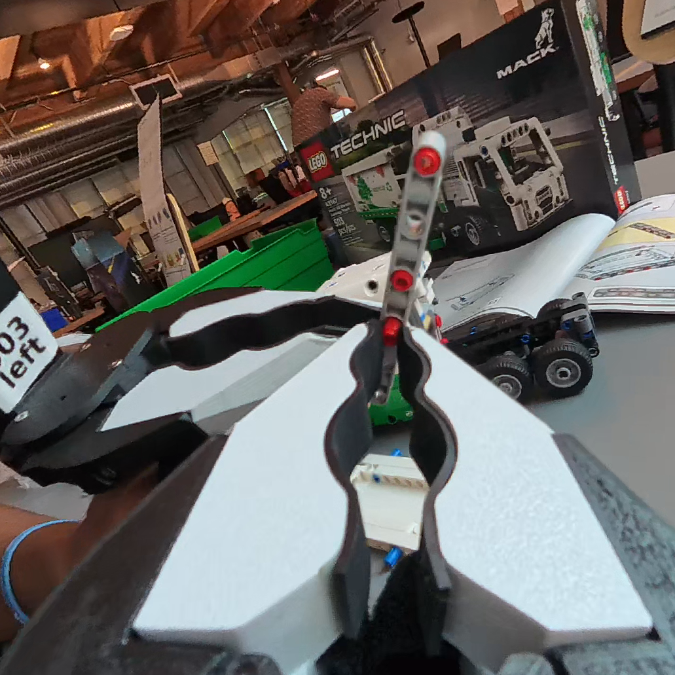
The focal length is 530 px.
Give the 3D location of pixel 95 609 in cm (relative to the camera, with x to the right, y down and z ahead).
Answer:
(-3.0, 3.5, 6.7)

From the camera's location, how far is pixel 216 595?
67 millimetres

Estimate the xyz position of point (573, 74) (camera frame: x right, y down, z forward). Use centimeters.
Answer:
(19.6, -21.0, 42.9)

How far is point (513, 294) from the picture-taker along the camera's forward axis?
1.254 feet

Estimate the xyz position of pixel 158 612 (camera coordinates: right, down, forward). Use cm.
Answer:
(-2.2, 3.5, 6.6)

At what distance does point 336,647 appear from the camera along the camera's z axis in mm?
175

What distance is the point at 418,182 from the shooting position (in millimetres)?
129

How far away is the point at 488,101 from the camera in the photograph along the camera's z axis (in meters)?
0.49

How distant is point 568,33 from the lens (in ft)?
1.38

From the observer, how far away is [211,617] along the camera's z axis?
6.4 cm

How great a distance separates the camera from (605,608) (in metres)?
0.06

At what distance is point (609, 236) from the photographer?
40.2 centimetres
